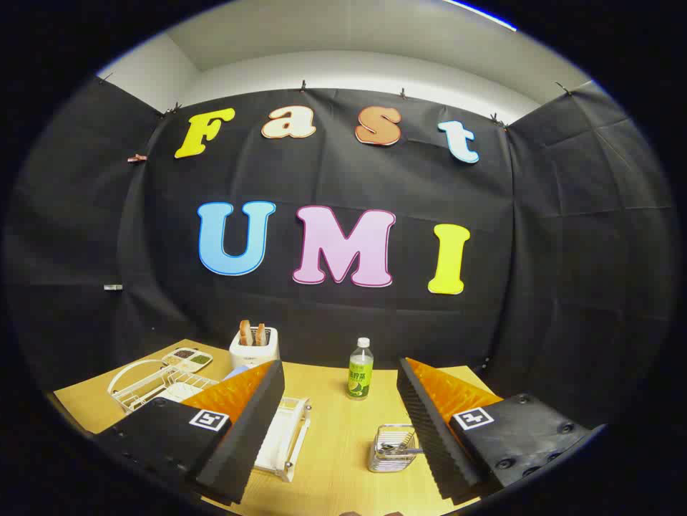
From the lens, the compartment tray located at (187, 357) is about 577 mm away.
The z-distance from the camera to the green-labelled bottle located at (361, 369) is 500 mm.
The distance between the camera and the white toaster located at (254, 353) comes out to 482 mm.
